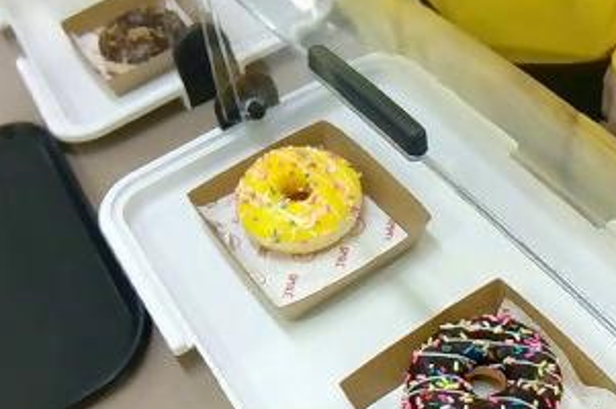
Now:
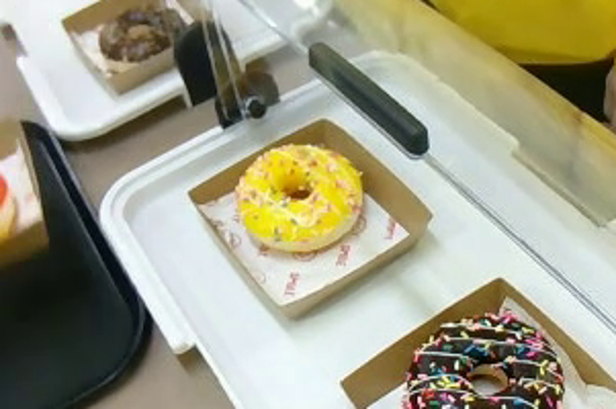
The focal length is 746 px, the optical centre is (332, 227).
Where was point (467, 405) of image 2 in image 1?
[466, 406]
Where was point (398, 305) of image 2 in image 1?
[397, 306]
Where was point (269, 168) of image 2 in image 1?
[268, 170]
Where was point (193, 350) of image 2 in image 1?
[192, 351]
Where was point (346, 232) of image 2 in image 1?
[345, 233]
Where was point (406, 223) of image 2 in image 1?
[405, 225]
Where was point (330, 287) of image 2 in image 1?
[329, 288]
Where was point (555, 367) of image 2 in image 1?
[554, 367]
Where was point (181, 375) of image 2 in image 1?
[180, 376]
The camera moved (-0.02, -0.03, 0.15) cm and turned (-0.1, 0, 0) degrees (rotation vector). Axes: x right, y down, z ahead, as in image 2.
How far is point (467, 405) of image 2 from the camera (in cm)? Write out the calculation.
Match in image 1: (466, 406)
Lens distortion: small
Corrected for the turn = (466, 406) rotated by (0.1, 0, 0) degrees = (466, 405)
Parallax in x = 466 - 467 = -1 px, too small to triangulate
Depth: about 43.8 cm
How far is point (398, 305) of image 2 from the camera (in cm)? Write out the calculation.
Match in image 1: (397, 306)
Lens distortion: small
Corrected for the turn = (397, 306) rotated by (0.1, 0, 0) degrees = (397, 305)
Parallax in x = 397 - 398 = -1 px, too small to triangulate
Depth: about 51.5 cm
